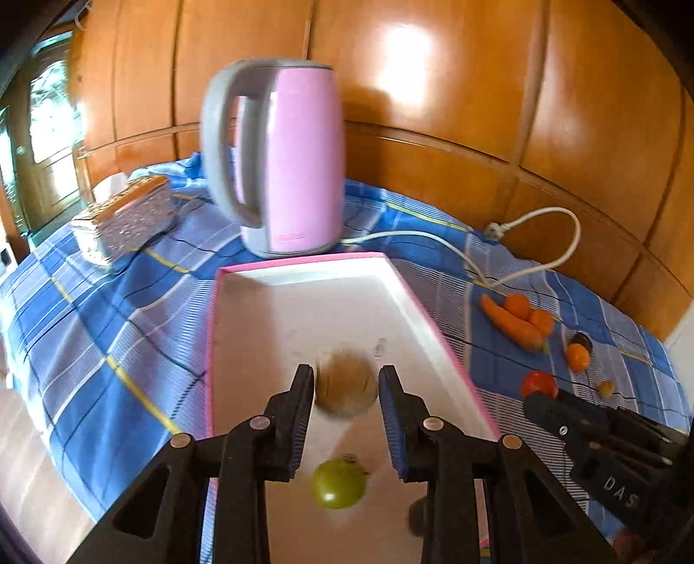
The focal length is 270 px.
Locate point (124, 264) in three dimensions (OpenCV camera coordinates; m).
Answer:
(-0.330, -0.056, 0.296)

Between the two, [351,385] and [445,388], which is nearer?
[351,385]

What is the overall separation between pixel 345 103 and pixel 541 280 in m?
0.46

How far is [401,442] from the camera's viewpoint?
7.0 centimetres

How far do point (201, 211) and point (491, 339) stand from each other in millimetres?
494

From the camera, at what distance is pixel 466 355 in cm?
24.6

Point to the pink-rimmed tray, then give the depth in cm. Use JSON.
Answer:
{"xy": [303, 329], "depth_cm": 24.4}

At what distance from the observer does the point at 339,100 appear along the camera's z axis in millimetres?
240

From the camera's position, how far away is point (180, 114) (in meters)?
0.44

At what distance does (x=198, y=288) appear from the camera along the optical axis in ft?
0.91

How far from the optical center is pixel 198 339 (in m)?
0.22

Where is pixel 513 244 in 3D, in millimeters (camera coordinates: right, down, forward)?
(316, -109, 419)

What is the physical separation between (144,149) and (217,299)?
71.5 cm

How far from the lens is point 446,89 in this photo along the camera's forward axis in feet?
0.98

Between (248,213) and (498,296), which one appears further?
(498,296)

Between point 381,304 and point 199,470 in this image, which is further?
point 381,304

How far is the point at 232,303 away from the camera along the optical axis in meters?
0.25

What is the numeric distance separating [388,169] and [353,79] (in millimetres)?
180
